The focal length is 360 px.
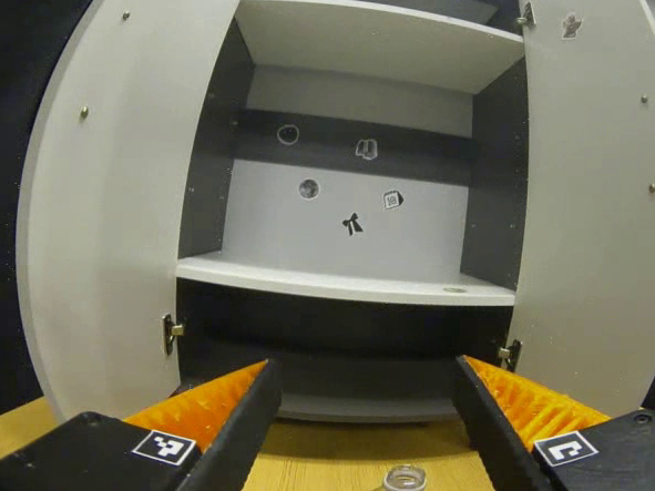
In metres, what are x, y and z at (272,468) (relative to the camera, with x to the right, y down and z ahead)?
(-0.101, 0.393, 0.448)

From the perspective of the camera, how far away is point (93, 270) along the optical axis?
223 millimetres

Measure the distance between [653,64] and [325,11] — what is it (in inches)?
17.11

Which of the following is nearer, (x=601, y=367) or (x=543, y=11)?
(x=601, y=367)

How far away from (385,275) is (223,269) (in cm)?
35.1

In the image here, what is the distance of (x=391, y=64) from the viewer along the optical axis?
568mm

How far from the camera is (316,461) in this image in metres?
0.484

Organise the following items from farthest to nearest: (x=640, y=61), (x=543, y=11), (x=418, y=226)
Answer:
(x=418, y=226) > (x=543, y=11) > (x=640, y=61)

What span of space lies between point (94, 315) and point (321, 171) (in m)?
0.516

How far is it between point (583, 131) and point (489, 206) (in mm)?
277

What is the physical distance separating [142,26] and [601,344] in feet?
1.683

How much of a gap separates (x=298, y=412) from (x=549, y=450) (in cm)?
45.3

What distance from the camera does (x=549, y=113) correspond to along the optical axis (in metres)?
0.366

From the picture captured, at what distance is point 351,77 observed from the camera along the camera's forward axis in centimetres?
63.4

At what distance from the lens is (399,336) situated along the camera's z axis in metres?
0.709

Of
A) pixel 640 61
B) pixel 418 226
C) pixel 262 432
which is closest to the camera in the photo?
pixel 262 432

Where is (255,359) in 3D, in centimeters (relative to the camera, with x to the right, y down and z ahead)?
(-13.1, 22.8, 59.5)

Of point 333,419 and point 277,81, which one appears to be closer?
point 333,419

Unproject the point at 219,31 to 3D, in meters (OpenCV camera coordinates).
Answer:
(-0.148, -0.296, 0.362)

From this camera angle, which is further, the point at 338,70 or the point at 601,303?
the point at 338,70

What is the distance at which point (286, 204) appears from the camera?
66.9 cm

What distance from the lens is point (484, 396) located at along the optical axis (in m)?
0.109

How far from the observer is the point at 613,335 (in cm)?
24.4
